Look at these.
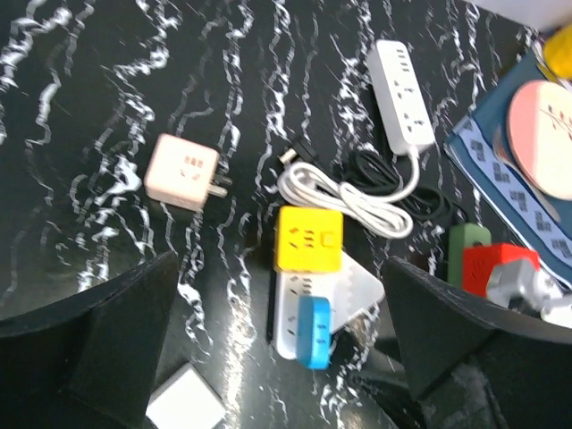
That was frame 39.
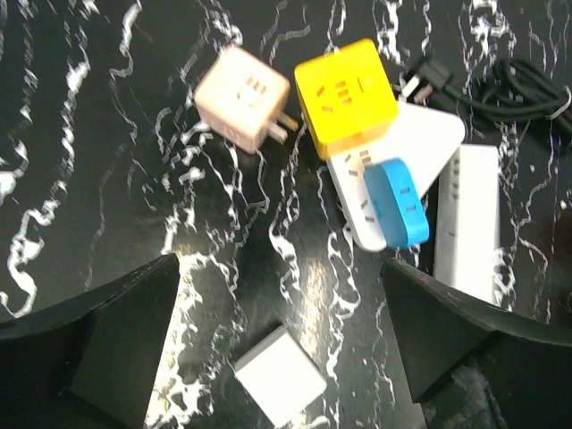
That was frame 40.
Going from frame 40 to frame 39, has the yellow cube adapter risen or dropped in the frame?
dropped

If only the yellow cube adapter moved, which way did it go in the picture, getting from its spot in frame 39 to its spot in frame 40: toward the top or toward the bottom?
toward the top

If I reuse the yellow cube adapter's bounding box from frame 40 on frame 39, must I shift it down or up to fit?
down

